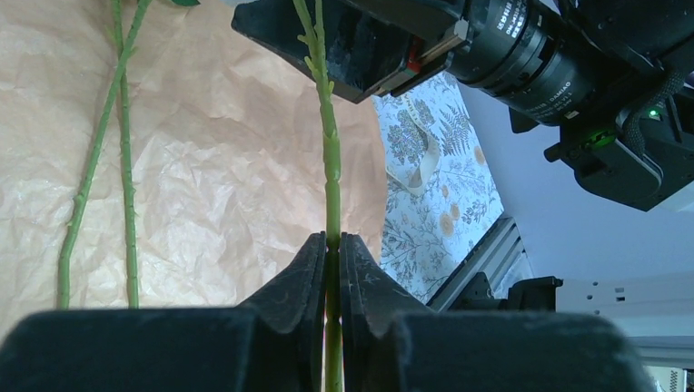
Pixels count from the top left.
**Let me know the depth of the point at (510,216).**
about 79.5 centimeters

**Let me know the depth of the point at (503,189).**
about 78.7 centimeters

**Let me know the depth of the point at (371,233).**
about 41.4 centimeters

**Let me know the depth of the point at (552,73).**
about 21.3 centimeters

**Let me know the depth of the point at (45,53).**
about 26.1 centimeters

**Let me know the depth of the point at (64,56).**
about 26.9 centimeters

